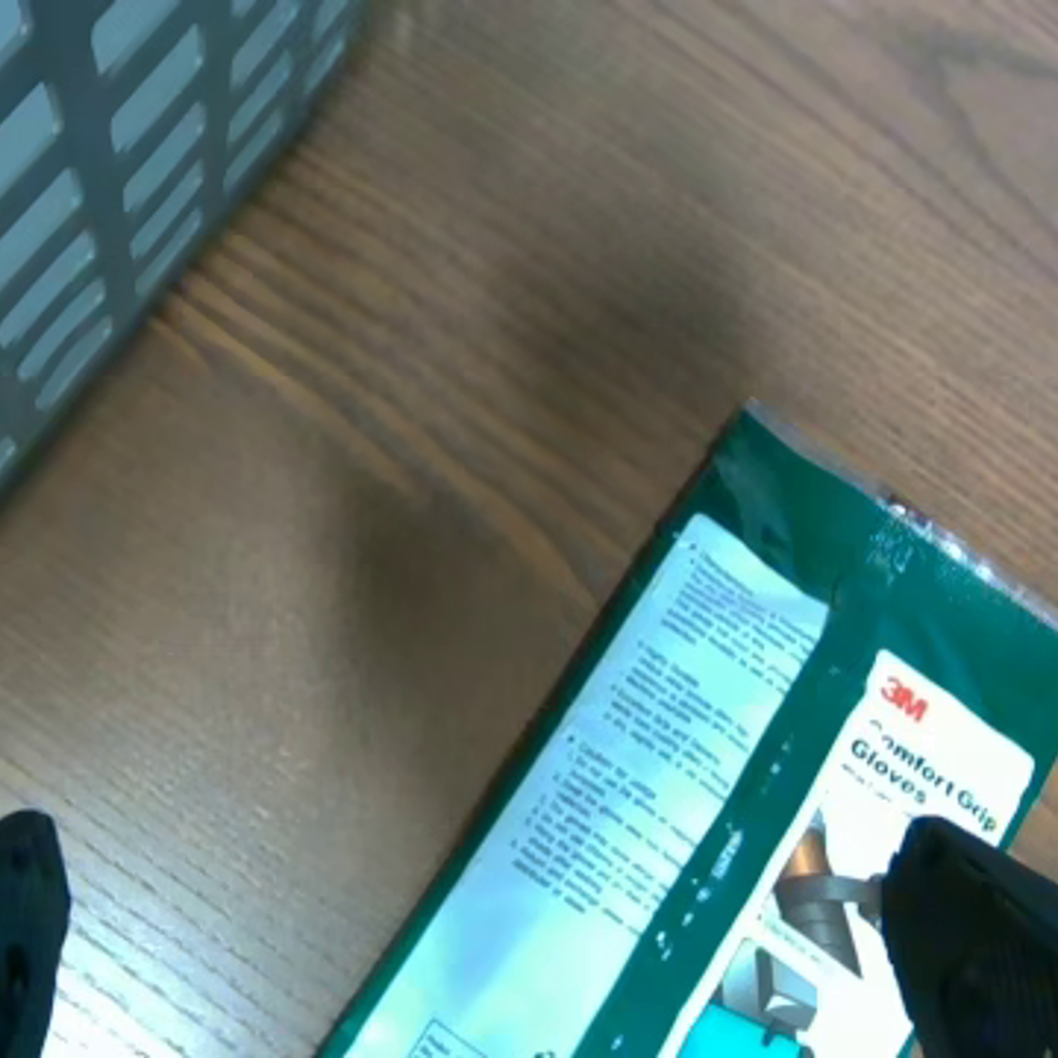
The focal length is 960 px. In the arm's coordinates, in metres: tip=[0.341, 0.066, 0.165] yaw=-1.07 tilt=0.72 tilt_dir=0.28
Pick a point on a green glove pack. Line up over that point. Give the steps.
Green glove pack: pixel (827, 686)
Going straight down, the gripper lands at: (344, 805)
Gap right in the picture ~ 0.139 m
Gap up in the picture ~ 0.035 m
Picture right, in the arm's axes = (cos(yaw), sin(yaw)) = (cos(-1.07), sin(-1.07)) = (0.480, -0.877)
Picture up, in the arm's axes = (-sin(yaw), cos(yaw)) = (0.877, 0.480)
Move = gap right * picture right + gap up * picture up = 0.139 * (0.480, -0.877) + 0.035 * (0.877, 0.480) = (0.097, -0.105) m
Goal = tip + move = (0.341, 0.066) + (0.097, -0.105) = (0.438, -0.039) m
Distance to move = sqrt(0.097**2 + (-0.105)**2) = 0.143 m
Lined up before the move (within 0.02 m)? 0.143 >= 0.02, so no
